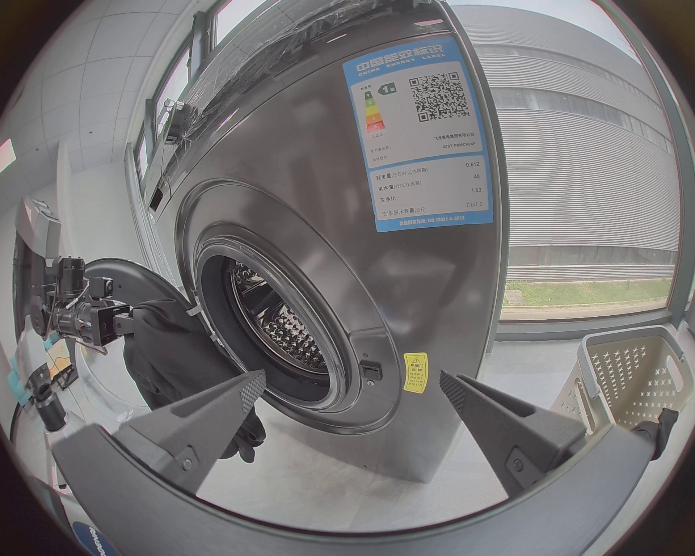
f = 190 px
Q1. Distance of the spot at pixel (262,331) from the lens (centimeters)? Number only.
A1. 43.1

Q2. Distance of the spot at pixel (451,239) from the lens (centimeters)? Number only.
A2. 9.6

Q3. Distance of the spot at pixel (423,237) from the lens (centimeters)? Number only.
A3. 10.2

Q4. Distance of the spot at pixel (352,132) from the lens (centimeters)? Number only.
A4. 9.2

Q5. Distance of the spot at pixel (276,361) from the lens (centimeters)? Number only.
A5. 39.8

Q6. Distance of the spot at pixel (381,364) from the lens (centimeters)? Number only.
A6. 16.6

